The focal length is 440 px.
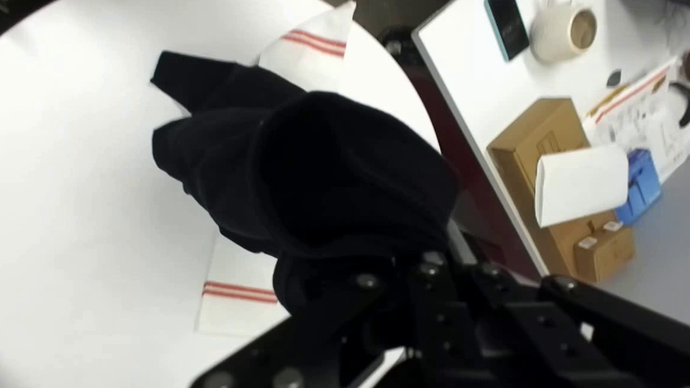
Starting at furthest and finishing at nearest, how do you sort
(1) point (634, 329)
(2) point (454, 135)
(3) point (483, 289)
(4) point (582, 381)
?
(2) point (454, 135) → (3) point (483, 289) → (1) point (634, 329) → (4) point (582, 381)

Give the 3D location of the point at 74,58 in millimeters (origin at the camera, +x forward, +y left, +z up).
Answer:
(626, 380, 191)

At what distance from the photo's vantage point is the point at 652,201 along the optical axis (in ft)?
3.631

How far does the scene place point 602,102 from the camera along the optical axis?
1025 millimetres

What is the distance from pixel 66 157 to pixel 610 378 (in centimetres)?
72.9

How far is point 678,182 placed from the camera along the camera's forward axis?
1127 mm

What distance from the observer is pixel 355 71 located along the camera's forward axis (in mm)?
778

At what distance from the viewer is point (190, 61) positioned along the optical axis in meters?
0.668

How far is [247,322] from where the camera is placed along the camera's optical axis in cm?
79.2

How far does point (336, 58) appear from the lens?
2.399 ft

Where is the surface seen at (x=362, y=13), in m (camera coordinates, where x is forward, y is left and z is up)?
(1.523, -0.060, 0.624)

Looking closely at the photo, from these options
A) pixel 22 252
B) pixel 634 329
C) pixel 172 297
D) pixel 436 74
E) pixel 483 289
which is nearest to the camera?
pixel 634 329

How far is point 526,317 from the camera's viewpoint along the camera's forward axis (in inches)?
3.94

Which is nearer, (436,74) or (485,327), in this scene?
(485,327)

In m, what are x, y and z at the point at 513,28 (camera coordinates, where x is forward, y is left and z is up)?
(0.888, -0.342, 0.336)

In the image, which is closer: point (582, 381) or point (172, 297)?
point (582, 381)

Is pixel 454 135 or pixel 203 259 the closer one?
pixel 203 259

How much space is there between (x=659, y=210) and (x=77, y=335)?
1.284 meters

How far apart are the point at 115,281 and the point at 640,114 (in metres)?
1.212

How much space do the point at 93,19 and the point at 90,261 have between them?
1.168 ft

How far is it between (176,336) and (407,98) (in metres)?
0.593

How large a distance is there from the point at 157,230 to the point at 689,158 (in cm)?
132.5

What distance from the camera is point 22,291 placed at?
65.1cm
